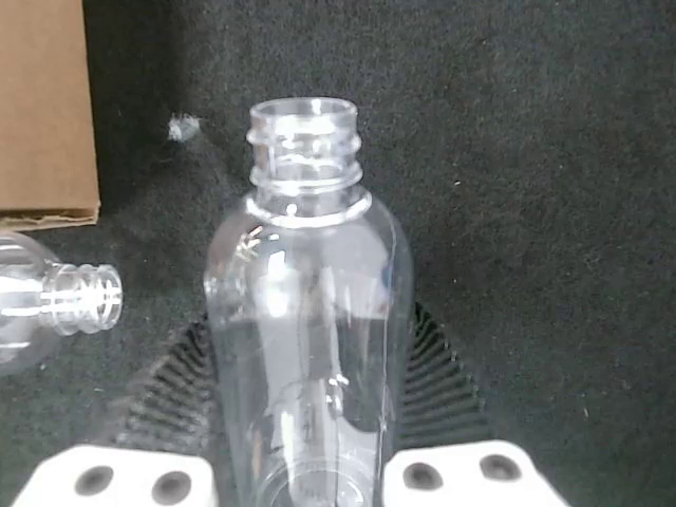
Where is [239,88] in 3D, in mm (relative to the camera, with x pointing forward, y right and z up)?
(150, -29, 50)

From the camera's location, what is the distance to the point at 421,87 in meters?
0.148

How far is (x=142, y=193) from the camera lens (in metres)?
0.153

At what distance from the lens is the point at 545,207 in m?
0.149

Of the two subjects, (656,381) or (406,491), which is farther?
(656,381)

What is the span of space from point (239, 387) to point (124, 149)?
0.091 meters

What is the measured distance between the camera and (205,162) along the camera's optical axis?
152mm

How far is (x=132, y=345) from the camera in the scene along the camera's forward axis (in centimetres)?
15.7

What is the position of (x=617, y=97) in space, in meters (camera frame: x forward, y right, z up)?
(0.146, 0.086, 0.046)

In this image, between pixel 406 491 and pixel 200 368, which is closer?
pixel 406 491

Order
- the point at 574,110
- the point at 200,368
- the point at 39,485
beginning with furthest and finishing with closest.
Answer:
1. the point at 574,110
2. the point at 200,368
3. the point at 39,485

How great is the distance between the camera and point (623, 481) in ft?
0.505

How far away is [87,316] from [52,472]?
0.062 metres

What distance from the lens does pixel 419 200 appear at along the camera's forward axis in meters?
0.150

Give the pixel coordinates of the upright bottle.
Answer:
[303, 210]

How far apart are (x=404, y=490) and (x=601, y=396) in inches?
4.22

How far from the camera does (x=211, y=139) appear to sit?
151 mm

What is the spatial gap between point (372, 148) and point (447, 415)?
8.7 cm
